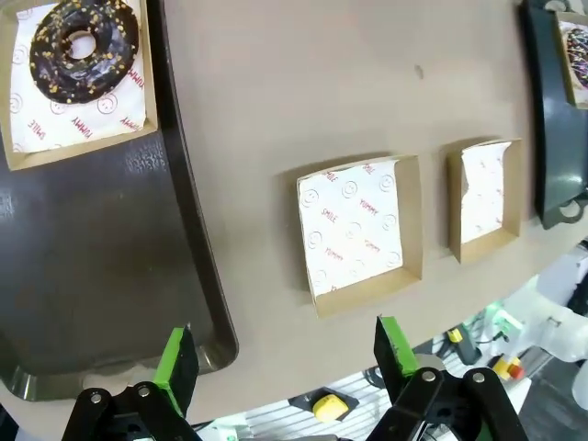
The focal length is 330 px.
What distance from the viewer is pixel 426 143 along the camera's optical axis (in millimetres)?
343

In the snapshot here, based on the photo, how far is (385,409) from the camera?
0.666 metres

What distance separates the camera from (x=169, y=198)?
0.272 meters

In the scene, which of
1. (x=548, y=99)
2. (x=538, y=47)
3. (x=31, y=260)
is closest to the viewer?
(x=31, y=260)

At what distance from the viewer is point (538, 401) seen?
2.334m

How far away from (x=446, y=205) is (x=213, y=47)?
1.020 ft

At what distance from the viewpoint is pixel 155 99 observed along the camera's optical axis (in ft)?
0.803

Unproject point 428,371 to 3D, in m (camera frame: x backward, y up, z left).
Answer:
(-0.092, -0.046, -0.043)

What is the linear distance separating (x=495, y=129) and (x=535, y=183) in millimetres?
142

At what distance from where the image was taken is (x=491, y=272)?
439 millimetres

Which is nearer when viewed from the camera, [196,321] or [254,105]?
[254,105]

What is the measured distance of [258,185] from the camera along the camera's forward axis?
0.977 feet

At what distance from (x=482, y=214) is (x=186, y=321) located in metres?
0.388

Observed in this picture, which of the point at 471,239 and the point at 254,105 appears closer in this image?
the point at 254,105

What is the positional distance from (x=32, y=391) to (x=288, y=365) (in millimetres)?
312

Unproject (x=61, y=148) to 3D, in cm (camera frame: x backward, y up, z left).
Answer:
(-21.7, 6.1, 18.7)

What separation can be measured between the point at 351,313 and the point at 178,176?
0.240 m

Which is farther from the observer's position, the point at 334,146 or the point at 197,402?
the point at 197,402

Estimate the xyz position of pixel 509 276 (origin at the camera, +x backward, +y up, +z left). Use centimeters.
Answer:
(-45.9, -8.4, -35.4)

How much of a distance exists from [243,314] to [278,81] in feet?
0.748

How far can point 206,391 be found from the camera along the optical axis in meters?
0.340

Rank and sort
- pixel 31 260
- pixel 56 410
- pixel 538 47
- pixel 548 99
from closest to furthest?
pixel 31 260, pixel 56 410, pixel 538 47, pixel 548 99

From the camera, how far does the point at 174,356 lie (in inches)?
4.21
